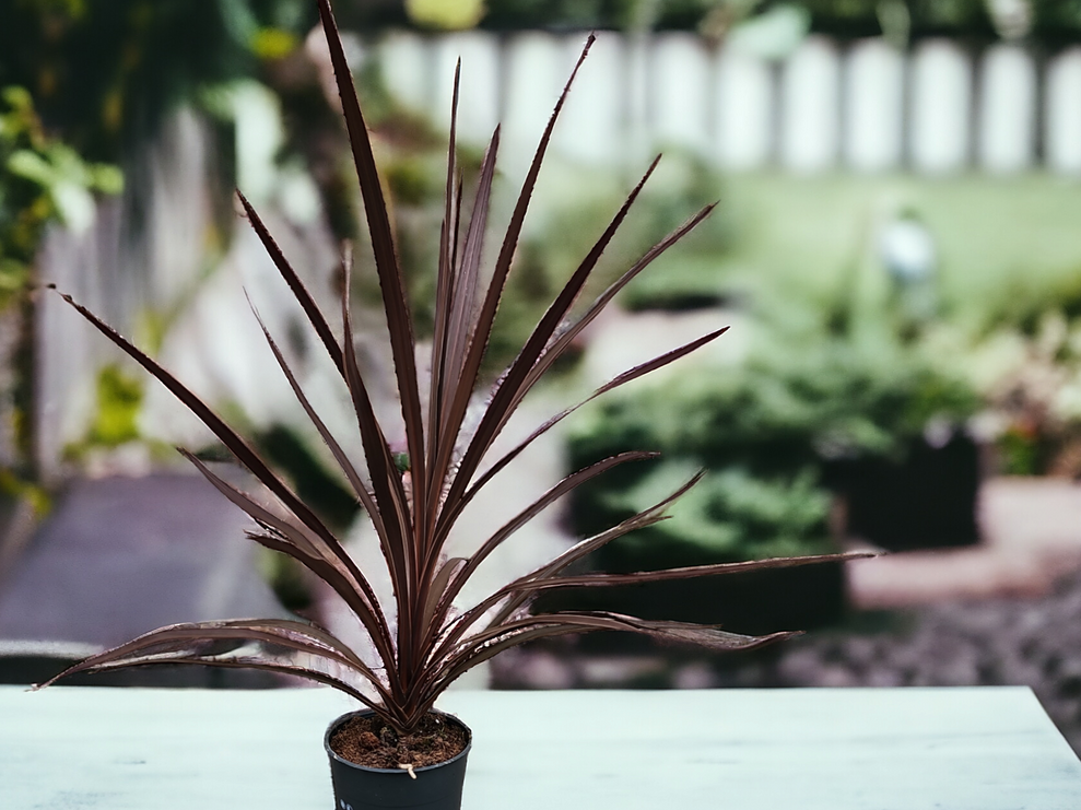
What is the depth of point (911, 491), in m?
3.13
